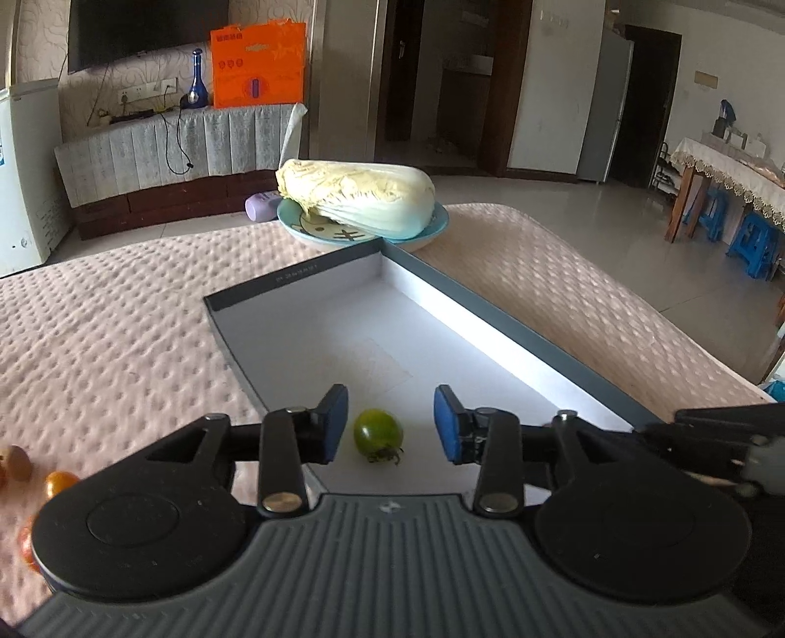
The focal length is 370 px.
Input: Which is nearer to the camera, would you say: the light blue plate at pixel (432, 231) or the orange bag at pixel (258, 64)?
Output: light blue plate
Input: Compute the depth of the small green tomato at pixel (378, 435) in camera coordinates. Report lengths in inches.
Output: 7.2
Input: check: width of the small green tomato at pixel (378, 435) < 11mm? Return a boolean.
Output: False
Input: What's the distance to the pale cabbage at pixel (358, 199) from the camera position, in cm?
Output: 38.4
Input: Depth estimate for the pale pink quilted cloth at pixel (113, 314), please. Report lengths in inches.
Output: 11.0
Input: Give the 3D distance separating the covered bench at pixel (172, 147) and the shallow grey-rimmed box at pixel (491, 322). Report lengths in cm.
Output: 159.5
